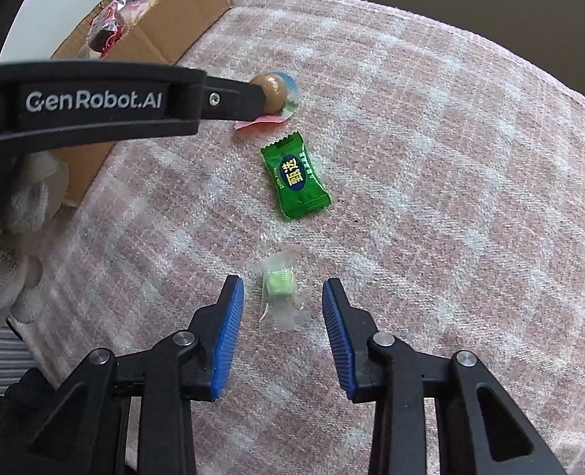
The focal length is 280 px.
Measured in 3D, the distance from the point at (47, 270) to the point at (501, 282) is 33.9 centimetres.
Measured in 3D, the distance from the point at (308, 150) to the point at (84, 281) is 18.7 centimetres.
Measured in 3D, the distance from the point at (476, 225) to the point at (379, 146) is 6.8 centimetres.
